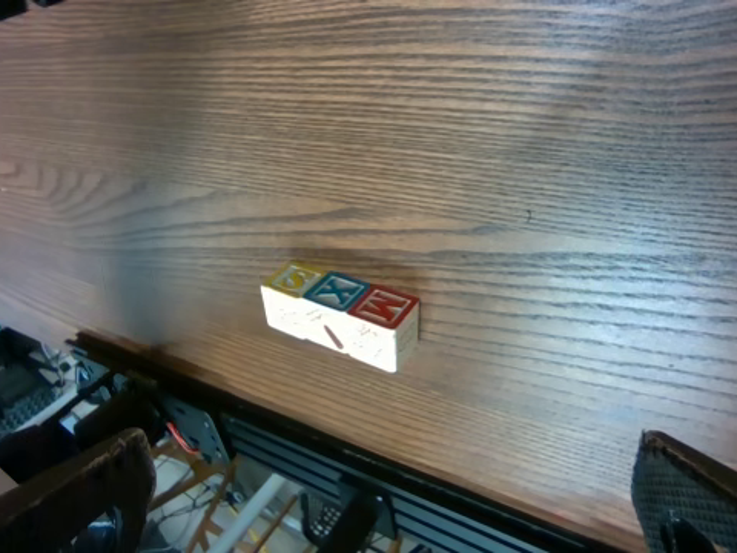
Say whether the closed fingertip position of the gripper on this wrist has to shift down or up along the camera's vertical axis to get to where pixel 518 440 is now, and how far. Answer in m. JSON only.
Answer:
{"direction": "down", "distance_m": 0.061}

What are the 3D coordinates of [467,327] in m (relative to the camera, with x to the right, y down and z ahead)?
(0.053, 0.027, 0.262)

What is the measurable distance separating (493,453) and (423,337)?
90mm

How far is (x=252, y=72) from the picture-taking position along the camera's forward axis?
252 mm

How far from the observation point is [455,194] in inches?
8.87

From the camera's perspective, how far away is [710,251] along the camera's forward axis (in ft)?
0.585

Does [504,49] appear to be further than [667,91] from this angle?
Yes

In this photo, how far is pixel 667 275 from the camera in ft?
0.628

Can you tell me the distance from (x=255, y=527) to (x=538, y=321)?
2.421m

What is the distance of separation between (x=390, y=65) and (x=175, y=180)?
18.7 centimetres

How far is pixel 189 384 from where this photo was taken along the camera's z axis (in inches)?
18.77

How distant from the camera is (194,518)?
2701 millimetres

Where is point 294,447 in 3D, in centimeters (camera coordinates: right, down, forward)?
(-5.9, 13.7, 40.3)

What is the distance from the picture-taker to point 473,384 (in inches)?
11.12

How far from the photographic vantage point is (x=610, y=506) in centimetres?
27.3

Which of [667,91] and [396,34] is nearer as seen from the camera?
[667,91]

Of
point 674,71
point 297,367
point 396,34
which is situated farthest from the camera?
point 297,367

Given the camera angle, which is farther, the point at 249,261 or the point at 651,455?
the point at 249,261

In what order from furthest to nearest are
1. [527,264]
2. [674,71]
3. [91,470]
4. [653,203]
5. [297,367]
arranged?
[297,367] → [527,264] → [653,203] → [674,71] → [91,470]

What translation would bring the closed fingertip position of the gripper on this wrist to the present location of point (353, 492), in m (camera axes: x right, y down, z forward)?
(-0.015, 0.129, 0.283)

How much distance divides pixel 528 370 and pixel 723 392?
0.280 ft

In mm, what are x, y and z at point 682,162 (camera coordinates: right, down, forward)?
(110, -40, 169)

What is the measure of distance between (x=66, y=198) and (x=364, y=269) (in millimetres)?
303

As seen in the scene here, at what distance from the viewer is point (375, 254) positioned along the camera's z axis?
0.271 metres

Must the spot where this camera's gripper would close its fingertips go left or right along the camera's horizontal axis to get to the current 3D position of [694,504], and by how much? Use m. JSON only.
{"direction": "right", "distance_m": 0.046}

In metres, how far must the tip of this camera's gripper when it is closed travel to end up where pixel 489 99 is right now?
0.151

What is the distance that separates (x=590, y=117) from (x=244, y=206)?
0.205 meters
